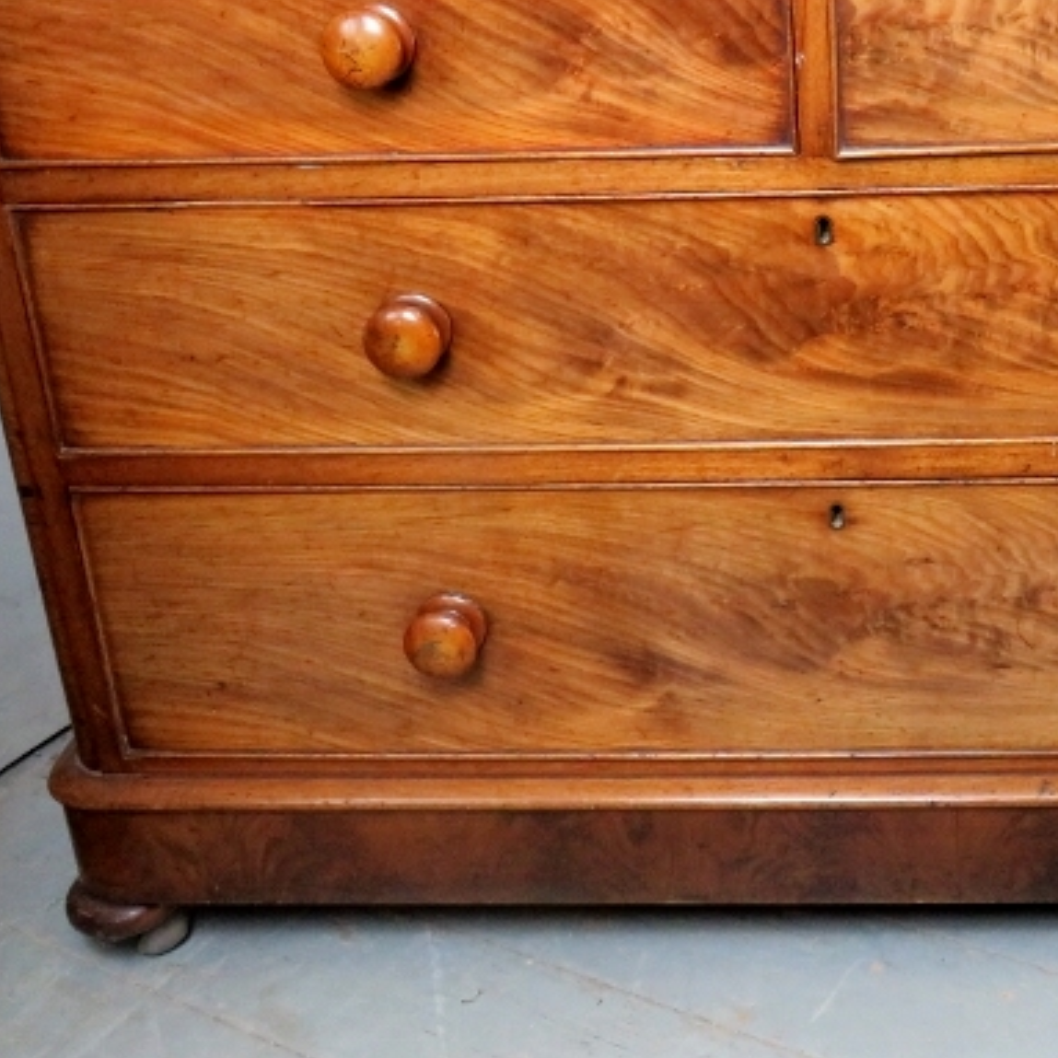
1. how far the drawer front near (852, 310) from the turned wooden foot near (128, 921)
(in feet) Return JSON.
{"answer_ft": 2.3}
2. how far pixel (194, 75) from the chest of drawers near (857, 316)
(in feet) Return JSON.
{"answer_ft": 1.5}
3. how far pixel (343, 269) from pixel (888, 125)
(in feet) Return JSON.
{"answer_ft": 1.2}
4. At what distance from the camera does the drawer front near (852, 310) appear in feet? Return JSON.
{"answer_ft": 5.4}
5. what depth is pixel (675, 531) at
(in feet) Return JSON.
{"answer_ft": 5.6}
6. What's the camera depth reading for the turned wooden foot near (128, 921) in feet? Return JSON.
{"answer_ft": 6.0}
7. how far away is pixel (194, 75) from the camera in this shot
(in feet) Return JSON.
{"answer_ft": 5.3}
